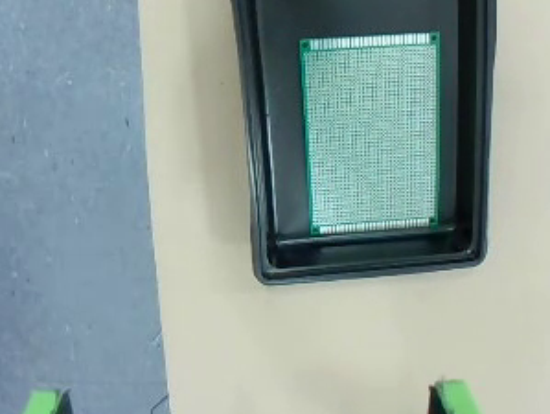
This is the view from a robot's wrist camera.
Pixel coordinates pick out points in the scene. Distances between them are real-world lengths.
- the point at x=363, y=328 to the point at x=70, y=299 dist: 1127 mm
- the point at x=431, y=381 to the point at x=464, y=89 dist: 216 mm
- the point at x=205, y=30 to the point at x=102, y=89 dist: 934 mm
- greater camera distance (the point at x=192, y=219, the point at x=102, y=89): The point at x=102, y=89
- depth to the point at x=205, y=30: 357 mm
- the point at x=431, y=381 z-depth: 460 mm
